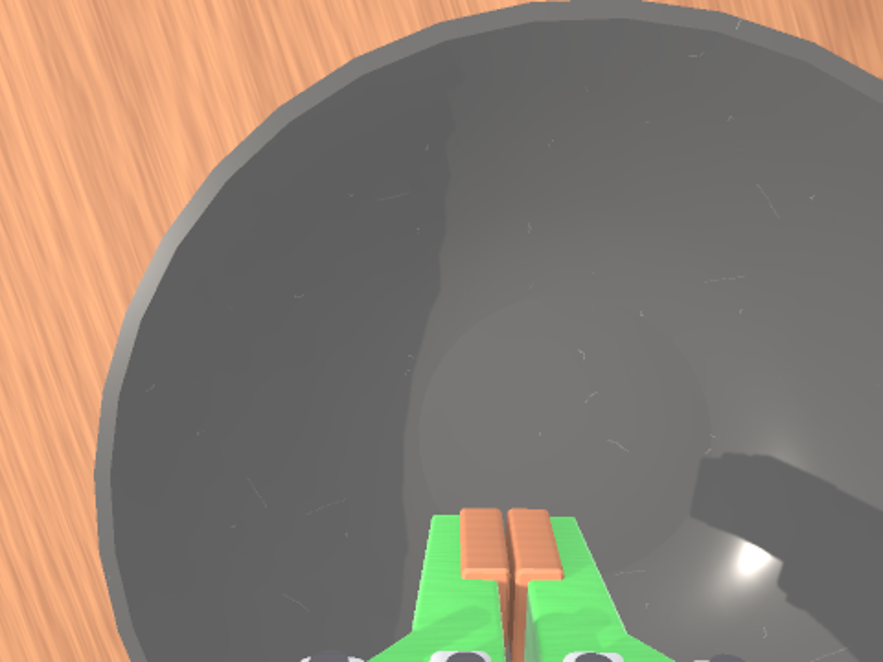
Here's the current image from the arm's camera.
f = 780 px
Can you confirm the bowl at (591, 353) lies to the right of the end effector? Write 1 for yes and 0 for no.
1
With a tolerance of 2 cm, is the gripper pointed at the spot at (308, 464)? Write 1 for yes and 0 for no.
0
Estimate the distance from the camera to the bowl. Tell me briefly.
About 18.4 cm from the camera.
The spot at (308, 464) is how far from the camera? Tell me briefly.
Roughly 17.9 cm from the viewpoint.
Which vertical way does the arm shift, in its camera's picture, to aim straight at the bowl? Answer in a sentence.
Camera frame says up.
